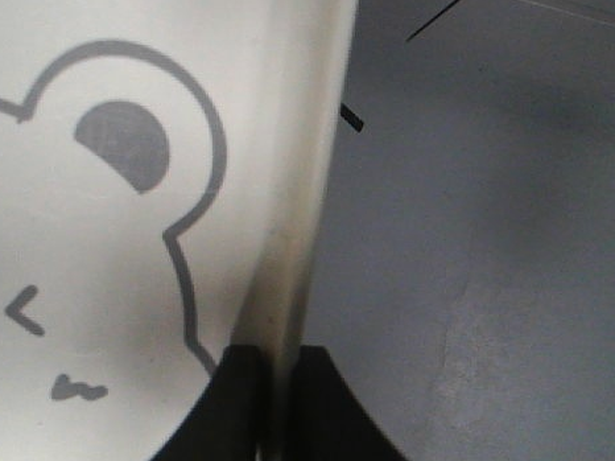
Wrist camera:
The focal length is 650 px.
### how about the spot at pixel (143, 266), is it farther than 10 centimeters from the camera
yes

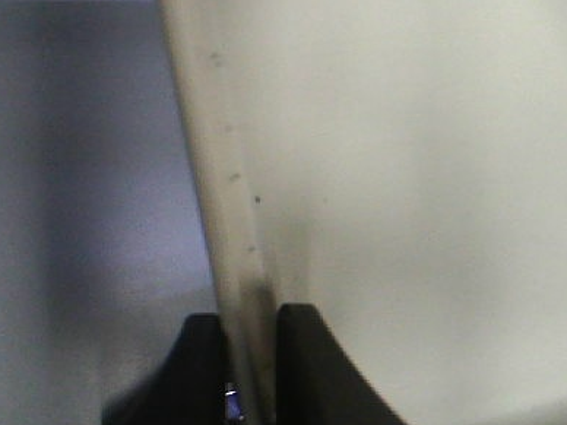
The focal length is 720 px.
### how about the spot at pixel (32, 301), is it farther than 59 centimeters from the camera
yes

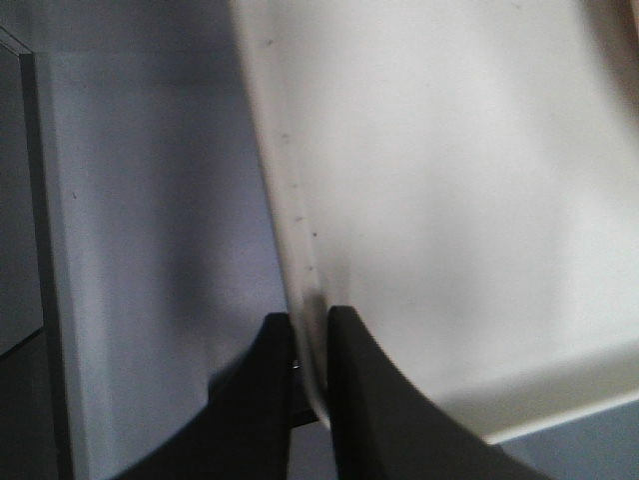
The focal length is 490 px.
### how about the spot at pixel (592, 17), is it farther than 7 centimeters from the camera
yes

